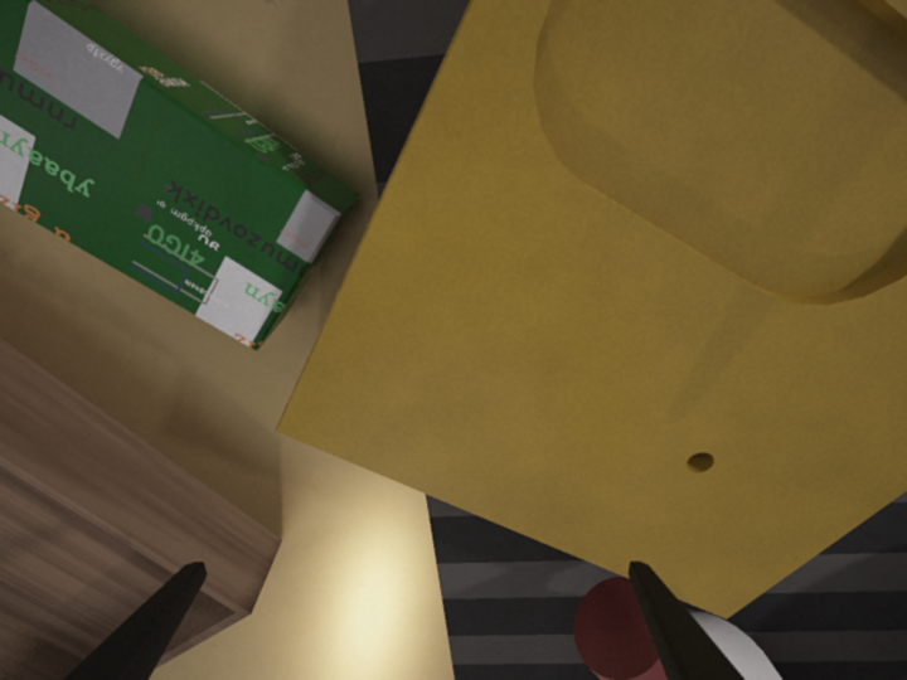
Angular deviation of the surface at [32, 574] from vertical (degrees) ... 90°
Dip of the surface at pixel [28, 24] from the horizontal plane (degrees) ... 0°
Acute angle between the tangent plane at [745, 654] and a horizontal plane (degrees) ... 83°
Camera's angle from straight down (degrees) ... 28°
